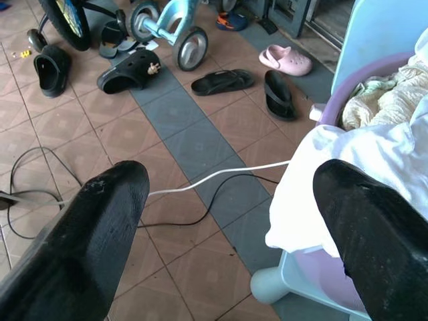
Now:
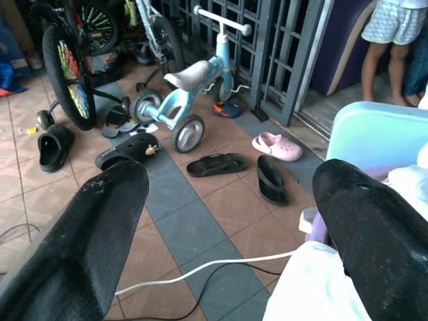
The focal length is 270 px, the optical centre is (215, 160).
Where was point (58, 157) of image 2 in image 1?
[58, 80]
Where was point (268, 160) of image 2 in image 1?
[276, 76]
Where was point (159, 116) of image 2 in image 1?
[158, 31]
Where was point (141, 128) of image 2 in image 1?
[140, 46]
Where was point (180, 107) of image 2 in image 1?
[180, 19]
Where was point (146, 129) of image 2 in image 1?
[145, 47]
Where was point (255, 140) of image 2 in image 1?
[262, 54]
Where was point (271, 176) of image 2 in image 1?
[279, 91]
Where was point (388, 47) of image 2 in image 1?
out of view
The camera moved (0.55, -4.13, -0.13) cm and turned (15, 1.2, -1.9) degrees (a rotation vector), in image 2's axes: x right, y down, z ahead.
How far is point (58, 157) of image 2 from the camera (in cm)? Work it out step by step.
Match in image 1: (58, 80)
Lens distortion: small
Without the rotation = (58, 80) rotated by (-15, -1.2, 1.9) degrees = (59, 147)
Disparity in y = 147 - 157 = -10 px
Pixels from centre = 147 - 160 = -13 px
Depth = (focal length * move down - pixels from centre * move ahead) / disparity = (270 * (-4.13) - (-13) * (-0.13)) / (-10) = (-1115.1 - 1.69) / (-10) = -1116.79 / (-10) = 111.7 cm
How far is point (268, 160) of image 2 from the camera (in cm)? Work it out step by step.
Match in image 1: (276, 76)
Lens distortion: small
Without the rotation = (276, 76) rotated by (-15, -1.2, 1.9) degrees = (269, 151)
Disparity in y = 151 - 160 = -9 px, too small to triangulate
Depth by eye ~ 110.9 cm
